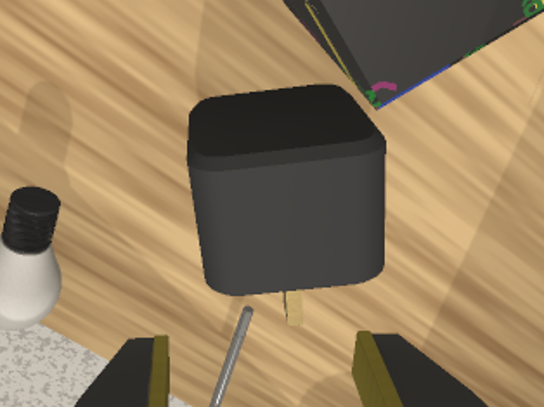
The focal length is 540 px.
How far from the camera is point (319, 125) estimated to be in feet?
0.40

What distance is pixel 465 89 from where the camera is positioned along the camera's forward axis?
15.5cm

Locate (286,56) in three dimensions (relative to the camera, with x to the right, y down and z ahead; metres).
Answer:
(0.004, -0.040, 0.144)

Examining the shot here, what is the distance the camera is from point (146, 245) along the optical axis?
0.17 metres

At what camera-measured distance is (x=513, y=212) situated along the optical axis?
17.7cm

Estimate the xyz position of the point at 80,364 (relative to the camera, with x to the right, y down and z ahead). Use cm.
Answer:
(-6.8, 5.7, 19.1)

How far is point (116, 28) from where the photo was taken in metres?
0.13

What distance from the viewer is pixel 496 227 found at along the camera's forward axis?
0.590ft

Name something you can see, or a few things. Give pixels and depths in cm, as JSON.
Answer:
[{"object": "bulb", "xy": [19, 265], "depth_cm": 14.2}, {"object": "plug", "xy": [286, 191], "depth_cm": 11.4}]

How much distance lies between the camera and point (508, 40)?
0.490ft

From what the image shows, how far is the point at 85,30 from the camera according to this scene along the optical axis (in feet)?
0.44
